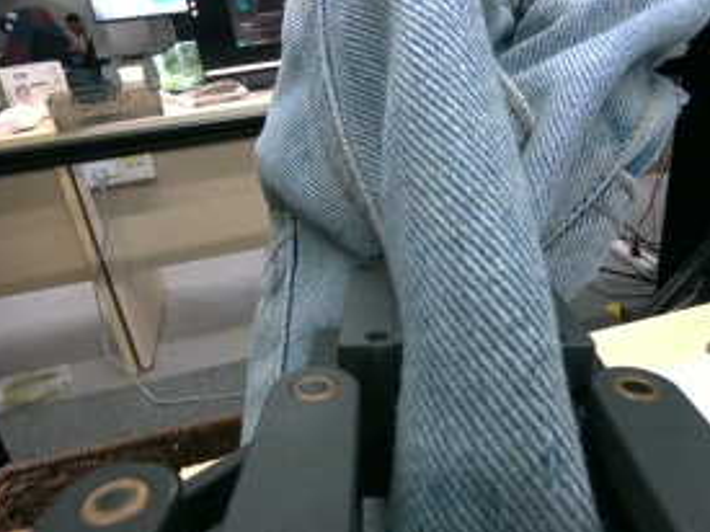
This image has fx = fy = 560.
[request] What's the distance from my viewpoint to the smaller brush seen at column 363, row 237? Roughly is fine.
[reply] no smaller brush in view
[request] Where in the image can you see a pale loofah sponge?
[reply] not visible
